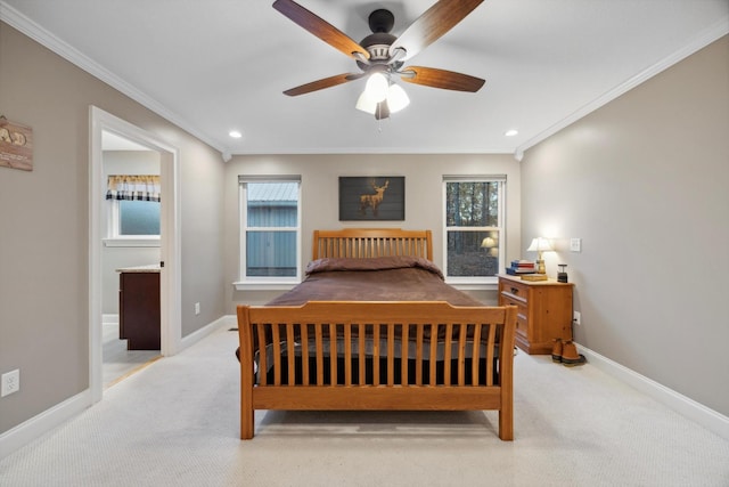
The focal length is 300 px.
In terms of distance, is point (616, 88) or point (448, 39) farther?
point (616, 88)

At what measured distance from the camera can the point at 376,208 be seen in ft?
13.2

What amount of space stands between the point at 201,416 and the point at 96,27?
2399mm

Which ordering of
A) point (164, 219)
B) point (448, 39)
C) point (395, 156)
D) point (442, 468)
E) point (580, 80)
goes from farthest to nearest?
point (395, 156)
point (164, 219)
point (580, 80)
point (448, 39)
point (442, 468)

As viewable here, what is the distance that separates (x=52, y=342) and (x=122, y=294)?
1.36 meters

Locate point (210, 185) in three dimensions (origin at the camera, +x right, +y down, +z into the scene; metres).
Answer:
(-1.89, -0.71, 3.69)

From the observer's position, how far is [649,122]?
7.22 feet

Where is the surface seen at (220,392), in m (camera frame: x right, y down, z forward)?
(-1.07, 1.11, 2.25)

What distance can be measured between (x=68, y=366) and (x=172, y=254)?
1246mm

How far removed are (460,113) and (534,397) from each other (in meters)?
2.48

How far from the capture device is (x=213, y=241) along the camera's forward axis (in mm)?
3781

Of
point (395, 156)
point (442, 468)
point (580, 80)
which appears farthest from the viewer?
point (395, 156)

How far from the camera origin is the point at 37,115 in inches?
69.2

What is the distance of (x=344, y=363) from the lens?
5.79ft

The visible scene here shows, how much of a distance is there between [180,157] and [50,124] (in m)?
1.29

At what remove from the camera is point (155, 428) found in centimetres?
183

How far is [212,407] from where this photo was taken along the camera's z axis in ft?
6.72

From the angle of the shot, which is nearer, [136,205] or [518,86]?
[518,86]

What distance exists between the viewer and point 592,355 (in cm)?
273

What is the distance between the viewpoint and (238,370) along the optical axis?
2668 millimetres

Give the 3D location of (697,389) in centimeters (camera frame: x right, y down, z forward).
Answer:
(208, 91, 189)

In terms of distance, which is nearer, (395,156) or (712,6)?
(712,6)

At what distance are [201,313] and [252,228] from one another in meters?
1.28
